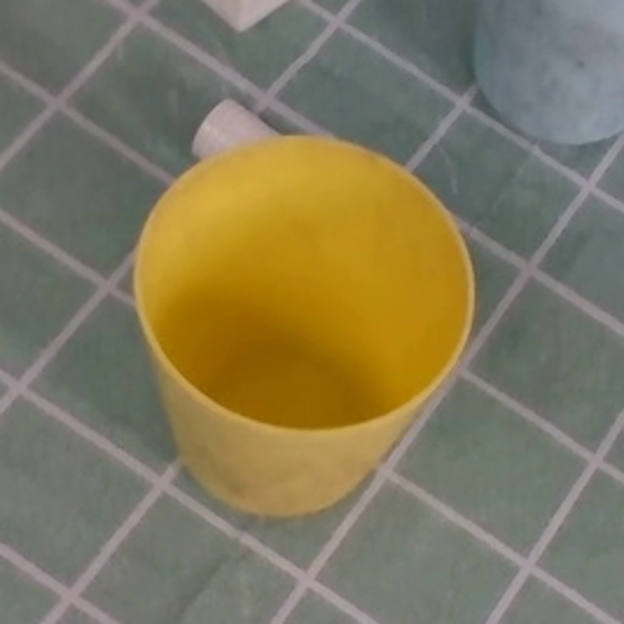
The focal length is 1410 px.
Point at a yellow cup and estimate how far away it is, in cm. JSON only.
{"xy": [304, 279], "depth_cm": 38.7}
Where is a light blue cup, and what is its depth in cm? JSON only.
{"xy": [590, 22], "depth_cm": 39.1}
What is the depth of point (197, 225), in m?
0.349
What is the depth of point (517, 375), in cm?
42.6
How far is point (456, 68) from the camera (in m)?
0.464
